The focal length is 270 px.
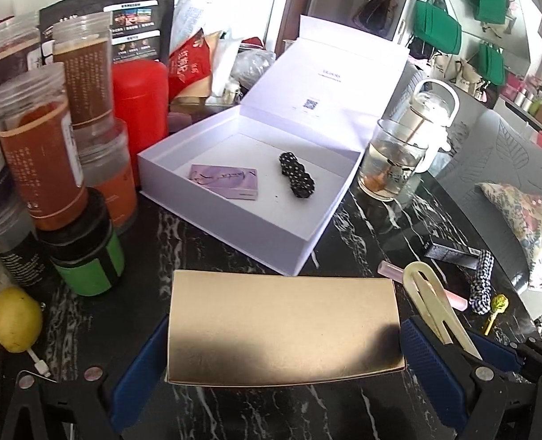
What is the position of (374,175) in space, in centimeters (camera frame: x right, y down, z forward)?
(15.3, -6.9, 38.3)

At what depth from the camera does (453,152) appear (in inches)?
65.83

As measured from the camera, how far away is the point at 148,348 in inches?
3.24

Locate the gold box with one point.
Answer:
[282, 327]

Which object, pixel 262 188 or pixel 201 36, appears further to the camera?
pixel 201 36

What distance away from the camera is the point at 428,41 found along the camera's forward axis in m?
1.411

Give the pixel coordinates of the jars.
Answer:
[42, 145]

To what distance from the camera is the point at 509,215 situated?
15.95 inches

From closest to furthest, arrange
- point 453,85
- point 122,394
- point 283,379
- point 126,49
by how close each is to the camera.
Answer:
1. point 122,394
2. point 283,379
3. point 126,49
4. point 453,85

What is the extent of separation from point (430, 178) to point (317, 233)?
0.394 metres

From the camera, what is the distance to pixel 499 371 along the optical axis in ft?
0.177

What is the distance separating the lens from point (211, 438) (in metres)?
0.152

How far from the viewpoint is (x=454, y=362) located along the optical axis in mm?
65

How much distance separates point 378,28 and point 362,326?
8.050 feet

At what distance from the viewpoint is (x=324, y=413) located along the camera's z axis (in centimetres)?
17.8

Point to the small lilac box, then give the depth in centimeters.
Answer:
(225, 178), 34.1 centimeters

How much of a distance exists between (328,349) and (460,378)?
52 mm

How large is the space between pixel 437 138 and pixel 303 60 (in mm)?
300

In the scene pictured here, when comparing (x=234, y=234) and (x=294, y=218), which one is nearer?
(x=234, y=234)

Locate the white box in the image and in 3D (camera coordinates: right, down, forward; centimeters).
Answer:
(242,220), at (-2.7, 0.1, 26.1)

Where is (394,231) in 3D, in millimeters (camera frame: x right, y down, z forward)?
(174, 16, 359)
